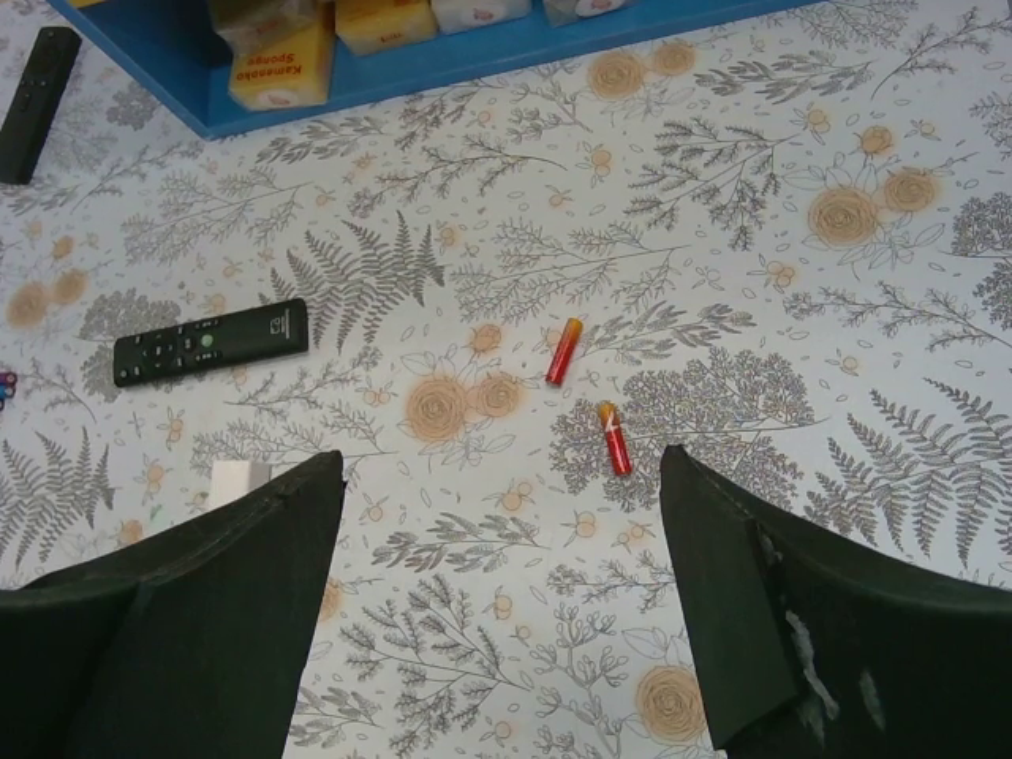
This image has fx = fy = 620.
### What's the grasp width for the black remote at <272, 331>? In cm, please.
Roughly 3.6 cm.

### The black remote at <272, 331> — depth? In cm, please.
Roughly 42.9 cm.

